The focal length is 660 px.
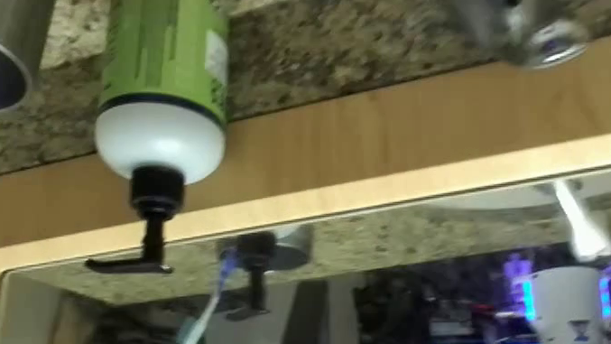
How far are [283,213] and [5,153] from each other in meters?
0.227

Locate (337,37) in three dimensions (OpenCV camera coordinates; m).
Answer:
(0.020, -0.080, 0.408)

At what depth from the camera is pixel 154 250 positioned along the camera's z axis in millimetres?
355

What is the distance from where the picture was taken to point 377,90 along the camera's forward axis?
1.254ft

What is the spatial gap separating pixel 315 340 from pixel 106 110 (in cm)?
27.1

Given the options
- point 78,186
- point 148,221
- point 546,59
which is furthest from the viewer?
point 78,186

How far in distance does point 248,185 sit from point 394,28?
4.94 inches

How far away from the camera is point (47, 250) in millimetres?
453

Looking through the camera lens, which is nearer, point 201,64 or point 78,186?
point 201,64

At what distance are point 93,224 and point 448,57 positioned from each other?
9.54 inches

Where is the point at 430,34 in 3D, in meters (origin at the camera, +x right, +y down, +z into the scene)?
(0.072, -0.078, 0.381)

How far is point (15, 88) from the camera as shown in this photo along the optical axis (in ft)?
1.134

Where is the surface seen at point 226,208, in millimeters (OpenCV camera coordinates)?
(-45, 22, 395)

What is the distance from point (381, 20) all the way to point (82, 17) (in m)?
0.196

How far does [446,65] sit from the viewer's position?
1.208 ft

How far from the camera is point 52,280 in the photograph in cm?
49.2

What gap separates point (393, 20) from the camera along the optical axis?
0.396m

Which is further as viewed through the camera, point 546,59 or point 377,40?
point 377,40

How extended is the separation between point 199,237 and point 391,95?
15.0 cm

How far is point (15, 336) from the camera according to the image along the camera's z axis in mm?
477

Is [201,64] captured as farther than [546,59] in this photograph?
Yes

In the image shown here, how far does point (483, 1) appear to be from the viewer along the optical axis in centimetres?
29.3

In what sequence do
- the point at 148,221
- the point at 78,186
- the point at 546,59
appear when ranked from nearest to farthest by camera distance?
the point at 546,59, the point at 148,221, the point at 78,186
